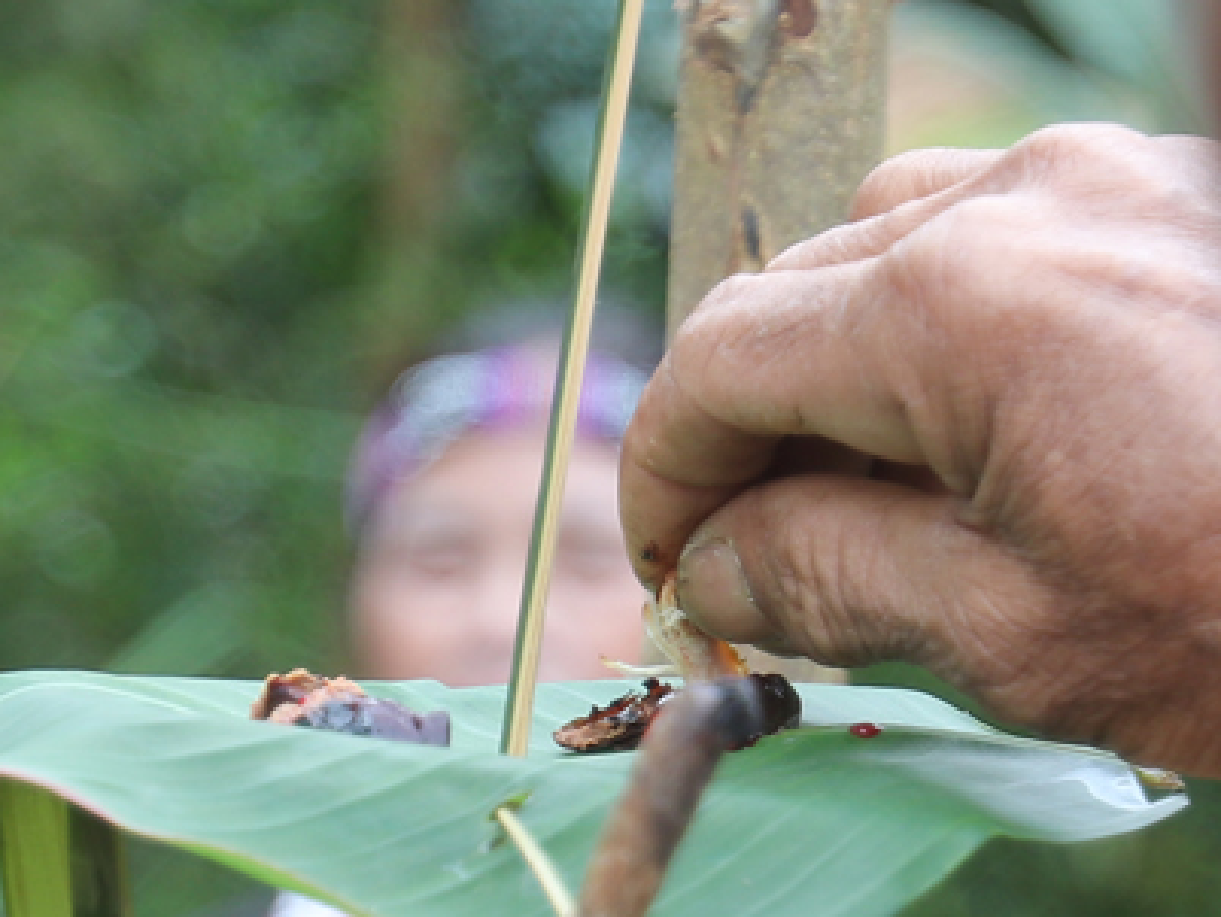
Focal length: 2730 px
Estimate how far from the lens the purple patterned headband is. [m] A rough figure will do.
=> In camera coordinates, the purple patterned headband has a depth of 1.44 meters.
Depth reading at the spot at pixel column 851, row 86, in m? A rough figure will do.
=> From the lens, the spot at pixel column 851, row 86 is about 1.06 meters away.
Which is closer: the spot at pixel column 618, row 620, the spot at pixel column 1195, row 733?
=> Of the spot at pixel column 618, row 620 and the spot at pixel column 1195, row 733, the one in front from the camera's view is the spot at pixel column 1195, row 733.
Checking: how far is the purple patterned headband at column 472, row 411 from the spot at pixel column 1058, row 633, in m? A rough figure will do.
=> The real-world distance between the purple patterned headband at column 472, row 411 and the spot at pixel column 1058, row 633 is approximately 0.80 meters.
